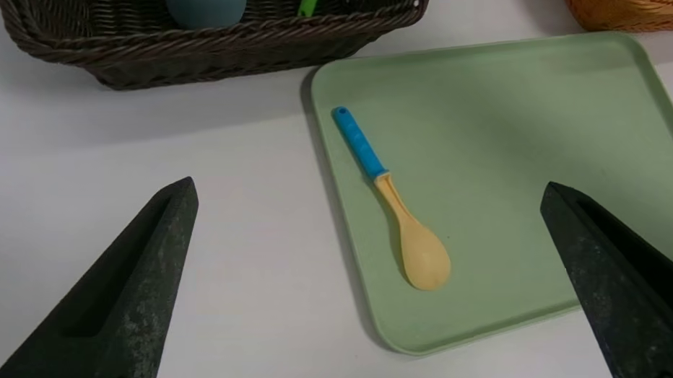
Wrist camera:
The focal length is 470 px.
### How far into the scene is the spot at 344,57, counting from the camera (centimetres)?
44.5 centimetres

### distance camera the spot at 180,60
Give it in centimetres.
36.6 centimetres

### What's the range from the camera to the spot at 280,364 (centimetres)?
34.3 centimetres

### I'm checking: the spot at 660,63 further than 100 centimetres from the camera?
No

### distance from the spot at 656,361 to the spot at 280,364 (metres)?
0.298 metres

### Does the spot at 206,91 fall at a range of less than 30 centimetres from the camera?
No

